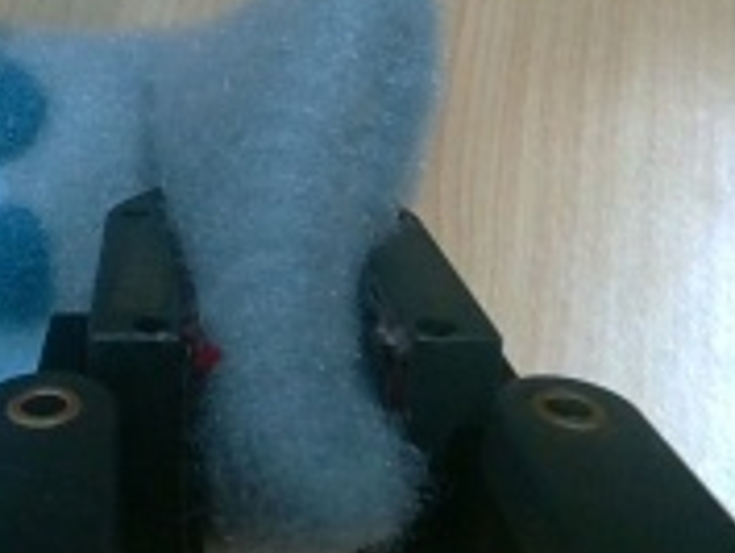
Has the spot at pixel column 442, row 397 got more than 2 inches of space between it and the camera?
A. No B. Yes
B. Yes
Has the spot at pixel column 654, row 185 got more than 3.2 inches of space between it and the camera?
A. Yes B. No
A. Yes
Has the spot at pixel column 205, row 446 got more than 6 inches of space between it and the camera?
A. Yes B. No
B. No
Has the spot at pixel column 251, row 118 got more than 1.6 inches of space between it and the camera?
A. No B. Yes
B. Yes
Has the spot at pixel column 197, row 72 got more than 2 inches of space between it and the camera?
A. No B. Yes
B. Yes
Has the spot at pixel column 51, row 143 got more than 8 inches of space between it and the camera?
A. No B. Yes
A. No
